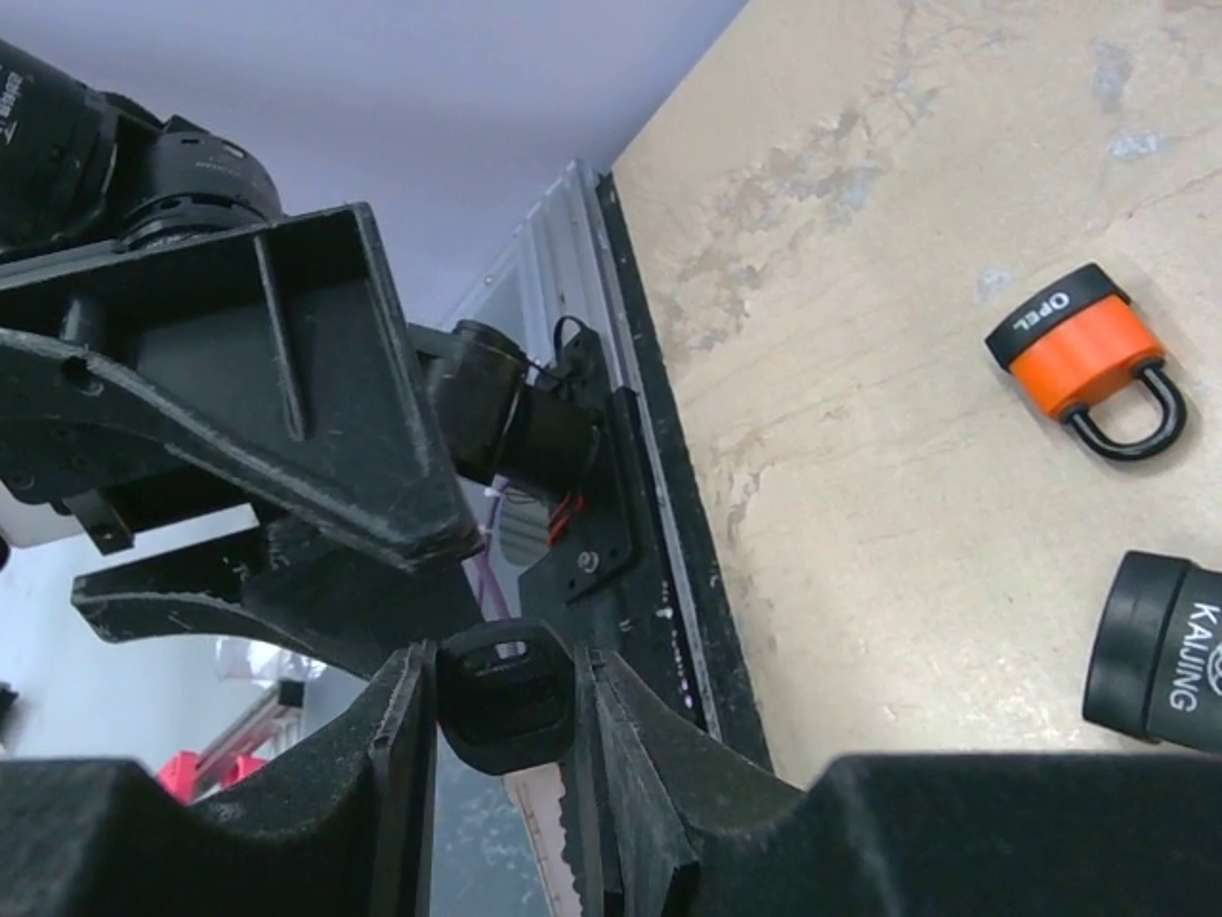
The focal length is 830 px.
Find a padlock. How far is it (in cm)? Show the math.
Position in the image: (1072, 344)
Opposite edges: (1033, 298), (1170, 444)
Size in pixels = sqrt((1170 - 1033)^2 + (444 - 298)^2) = 200 px
Real size: about 7.0 cm
Distance from the camera = focal length * real size / size in pixels = 830 * 7.0 / 200 = 29.1 cm
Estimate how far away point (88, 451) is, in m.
0.191
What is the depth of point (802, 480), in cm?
40.9
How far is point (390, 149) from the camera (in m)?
0.686
